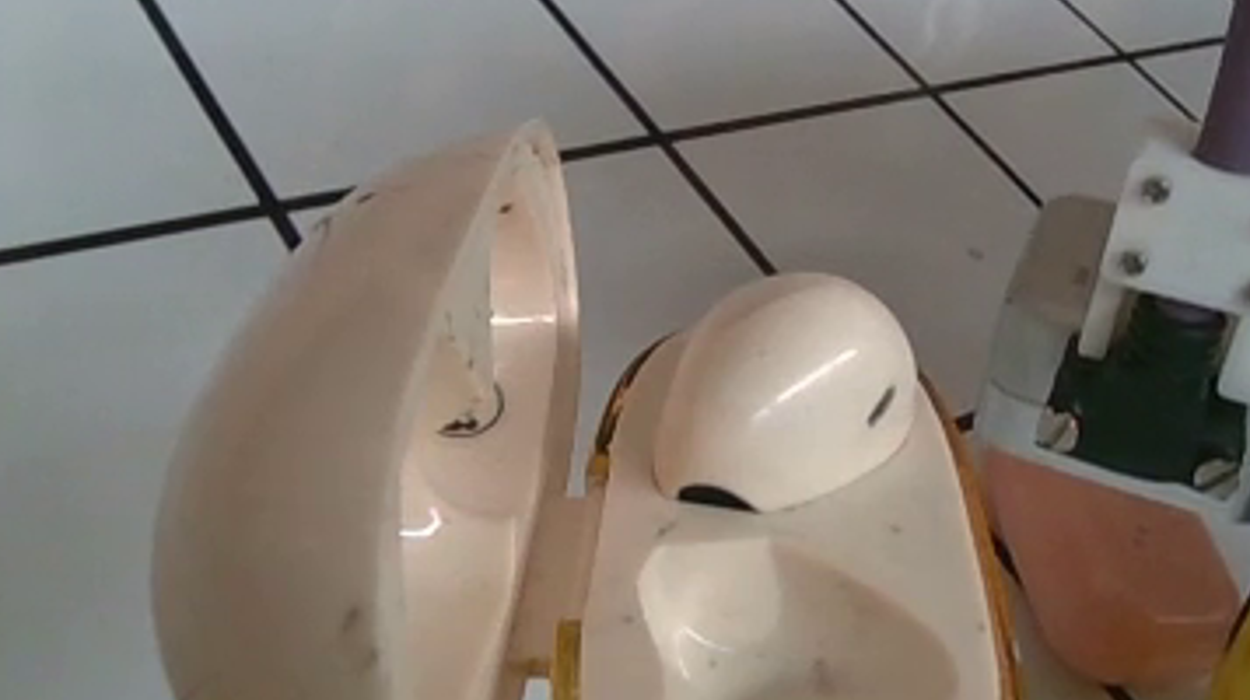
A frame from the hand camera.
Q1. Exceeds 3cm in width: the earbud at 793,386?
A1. No

